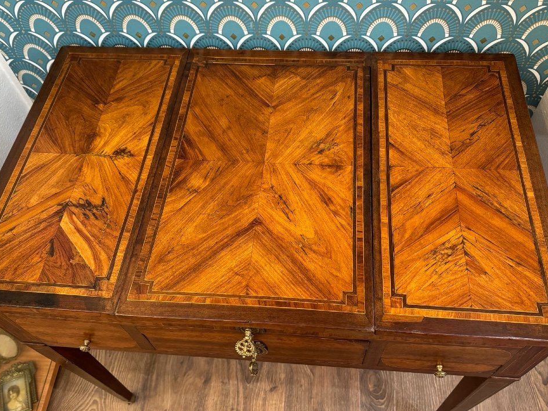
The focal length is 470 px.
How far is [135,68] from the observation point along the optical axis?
3.81 ft

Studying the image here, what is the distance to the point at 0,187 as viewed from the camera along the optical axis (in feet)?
3.26

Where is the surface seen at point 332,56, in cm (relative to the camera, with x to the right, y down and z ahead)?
(14, -37, 115)

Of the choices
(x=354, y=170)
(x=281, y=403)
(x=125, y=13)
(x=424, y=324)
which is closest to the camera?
(x=424, y=324)

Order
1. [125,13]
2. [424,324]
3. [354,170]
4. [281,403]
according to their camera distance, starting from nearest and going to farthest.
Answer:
[424,324] → [354,170] → [125,13] → [281,403]

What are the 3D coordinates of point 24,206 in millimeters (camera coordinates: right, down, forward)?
(-511, 2, 969)

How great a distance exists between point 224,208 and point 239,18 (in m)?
0.50

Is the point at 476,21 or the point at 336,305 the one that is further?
the point at 476,21

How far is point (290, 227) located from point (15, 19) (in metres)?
0.89

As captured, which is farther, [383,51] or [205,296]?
[383,51]

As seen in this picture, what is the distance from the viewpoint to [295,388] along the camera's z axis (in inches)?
58.6

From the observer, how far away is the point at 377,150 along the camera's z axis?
3.23 feet

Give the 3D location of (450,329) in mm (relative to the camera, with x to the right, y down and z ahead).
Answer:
(300, 211, 786)

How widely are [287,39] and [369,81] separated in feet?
0.77

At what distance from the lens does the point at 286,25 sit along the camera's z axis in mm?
1133

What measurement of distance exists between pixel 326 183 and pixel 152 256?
14.7 inches

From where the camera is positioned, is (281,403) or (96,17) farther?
(281,403)

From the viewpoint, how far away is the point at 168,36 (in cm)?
119

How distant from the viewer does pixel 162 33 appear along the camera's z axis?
1.19m

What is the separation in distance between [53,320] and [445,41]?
3.52ft

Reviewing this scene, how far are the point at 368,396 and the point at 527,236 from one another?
0.82m

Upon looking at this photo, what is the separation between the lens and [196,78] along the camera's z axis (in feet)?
3.73

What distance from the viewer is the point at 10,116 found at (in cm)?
138
